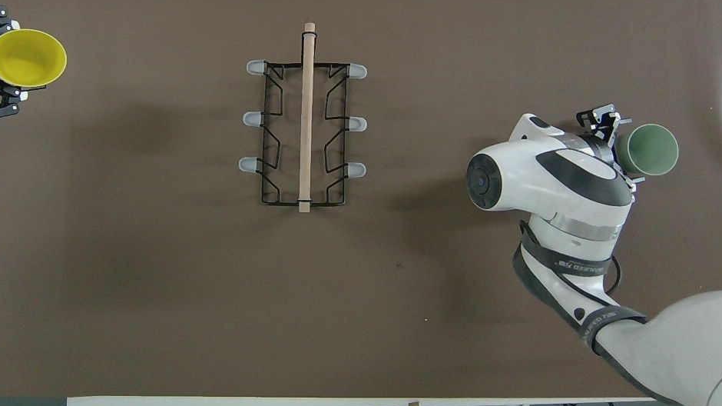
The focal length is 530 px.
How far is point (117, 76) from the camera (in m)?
0.872
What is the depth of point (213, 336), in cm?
82.0
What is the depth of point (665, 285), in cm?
83.1
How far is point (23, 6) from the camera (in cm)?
88.2
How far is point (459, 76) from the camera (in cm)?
87.1
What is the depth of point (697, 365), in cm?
40.6
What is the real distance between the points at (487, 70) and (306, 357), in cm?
54.6
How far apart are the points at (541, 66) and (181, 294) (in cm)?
69.3
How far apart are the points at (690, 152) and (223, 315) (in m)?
0.791
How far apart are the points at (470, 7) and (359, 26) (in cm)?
18.9
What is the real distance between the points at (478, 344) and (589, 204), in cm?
34.9
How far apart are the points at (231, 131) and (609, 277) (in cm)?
64.4
